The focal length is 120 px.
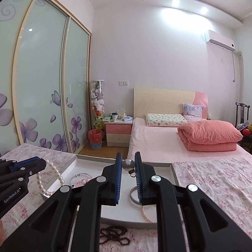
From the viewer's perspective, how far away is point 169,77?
80.15 inches

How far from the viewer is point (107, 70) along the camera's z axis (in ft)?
6.988

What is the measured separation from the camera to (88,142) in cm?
227.3

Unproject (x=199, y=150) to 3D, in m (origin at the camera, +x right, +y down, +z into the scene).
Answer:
(0.732, 0.247, 1.011)

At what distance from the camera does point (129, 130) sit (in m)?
2.004

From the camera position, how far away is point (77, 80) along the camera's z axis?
179.0 cm

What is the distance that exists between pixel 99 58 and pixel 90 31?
0.690 metres

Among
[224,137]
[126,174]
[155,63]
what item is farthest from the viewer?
[155,63]

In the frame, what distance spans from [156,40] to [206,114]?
5.784 ft

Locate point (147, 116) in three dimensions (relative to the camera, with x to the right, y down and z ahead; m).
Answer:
(0.362, -0.160, 1.965)

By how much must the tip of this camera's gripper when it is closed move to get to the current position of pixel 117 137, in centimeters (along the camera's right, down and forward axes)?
(-16.3, 16.0, 193.9)

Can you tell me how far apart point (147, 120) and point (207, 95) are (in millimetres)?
1463

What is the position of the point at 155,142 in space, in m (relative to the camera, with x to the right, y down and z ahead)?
(0.315, 0.179, 1.272)

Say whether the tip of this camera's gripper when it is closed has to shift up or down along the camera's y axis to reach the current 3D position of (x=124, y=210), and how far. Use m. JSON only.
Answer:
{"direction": "down", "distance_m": 0.154}

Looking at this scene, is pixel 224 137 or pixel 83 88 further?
pixel 83 88

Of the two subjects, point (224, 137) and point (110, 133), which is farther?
point (110, 133)

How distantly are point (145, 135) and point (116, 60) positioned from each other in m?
1.563

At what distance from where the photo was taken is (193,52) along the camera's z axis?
1.811m

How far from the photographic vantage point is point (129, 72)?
2102 millimetres

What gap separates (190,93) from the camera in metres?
1.996

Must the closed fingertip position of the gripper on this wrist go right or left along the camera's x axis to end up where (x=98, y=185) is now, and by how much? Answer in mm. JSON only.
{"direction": "left", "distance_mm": 23}

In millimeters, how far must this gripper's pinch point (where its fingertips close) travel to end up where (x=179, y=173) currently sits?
297

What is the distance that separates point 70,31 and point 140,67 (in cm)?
143.1

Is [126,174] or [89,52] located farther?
[89,52]

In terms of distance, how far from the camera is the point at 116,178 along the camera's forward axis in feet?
0.272

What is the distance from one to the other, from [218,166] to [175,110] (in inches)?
74.87

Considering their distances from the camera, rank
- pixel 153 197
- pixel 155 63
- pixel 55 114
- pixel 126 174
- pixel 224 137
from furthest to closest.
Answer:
1. pixel 155 63
2. pixel 55 114
3. pixel 224 137
4. pixel 126 174
5. pixel 153 197
